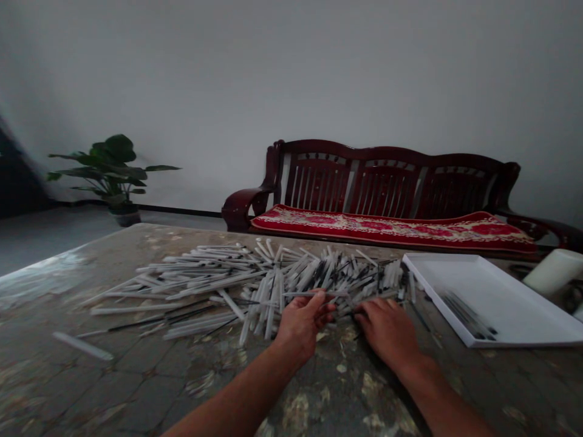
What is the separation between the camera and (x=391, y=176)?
1288 mm

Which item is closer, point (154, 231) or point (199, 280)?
point (199, 280)

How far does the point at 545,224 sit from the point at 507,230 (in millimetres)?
176

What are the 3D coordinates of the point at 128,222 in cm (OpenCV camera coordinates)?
(-128.2, 3.9, 180.6)

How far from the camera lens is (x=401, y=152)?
121.1cm

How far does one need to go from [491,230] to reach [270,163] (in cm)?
158.2

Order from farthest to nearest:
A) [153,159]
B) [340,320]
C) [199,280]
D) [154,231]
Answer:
[153,159] > [154,231] > [199,280] > [340,320]

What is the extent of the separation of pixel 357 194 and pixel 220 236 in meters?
1.032

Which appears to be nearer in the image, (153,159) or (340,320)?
(340,320)

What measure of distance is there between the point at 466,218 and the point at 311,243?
133.6cm

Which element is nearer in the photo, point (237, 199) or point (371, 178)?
point (237, 199)

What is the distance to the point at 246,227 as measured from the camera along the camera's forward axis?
3.447 feet

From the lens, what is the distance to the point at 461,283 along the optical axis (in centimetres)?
44.3

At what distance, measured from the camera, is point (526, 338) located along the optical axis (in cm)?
29.6

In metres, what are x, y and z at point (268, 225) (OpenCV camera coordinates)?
(-0.116, 0.047, 1.061)

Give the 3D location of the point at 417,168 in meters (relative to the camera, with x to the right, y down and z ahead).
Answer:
(0.900, -0.479, 1.221)

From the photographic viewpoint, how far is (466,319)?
350 millimetres

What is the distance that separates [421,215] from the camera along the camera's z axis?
4.310ft

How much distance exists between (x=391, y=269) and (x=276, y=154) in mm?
1180

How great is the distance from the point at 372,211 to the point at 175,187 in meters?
1.553

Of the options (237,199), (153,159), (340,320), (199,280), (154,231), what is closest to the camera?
(340,320)

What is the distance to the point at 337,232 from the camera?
0.980 m

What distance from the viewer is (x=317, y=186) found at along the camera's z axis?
4.598 ft
